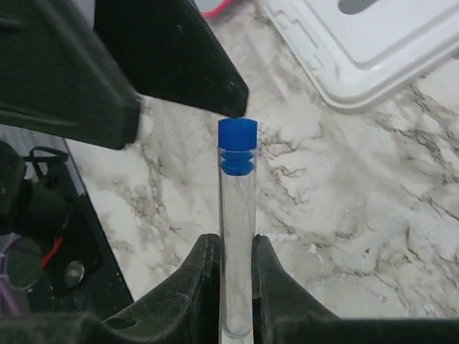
the blue cap at column 235, row 128 width estimate (cm): 1.2
foreground pick, the lid at column 371, row 19 vs the blue cap at column 235, row 128: blue cap
the blue cap at column 235, row 128 ↔ the lid at column 371, row 19 distance (cm): 32.4
